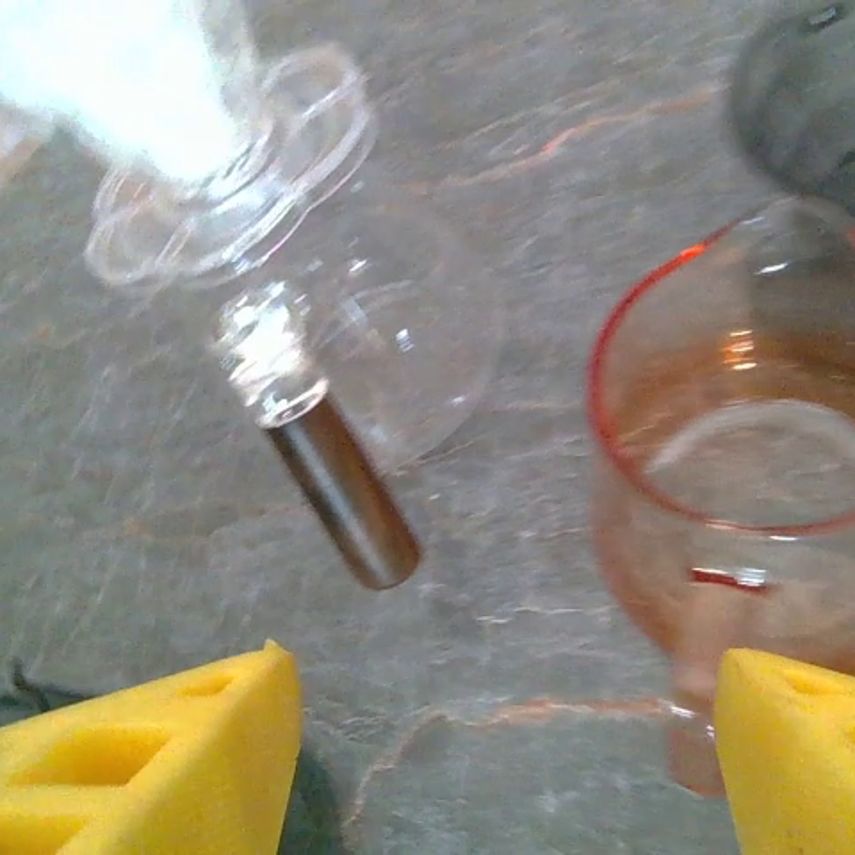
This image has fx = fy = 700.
1. In the photo, is the steel handle at (341,490) right or left of the filter at (123,63)?
[1] right [2] left
1
2. From the steel handle at (341,490), is the filter at (123,63) down or up in the frame?
[1] down [2] up
2
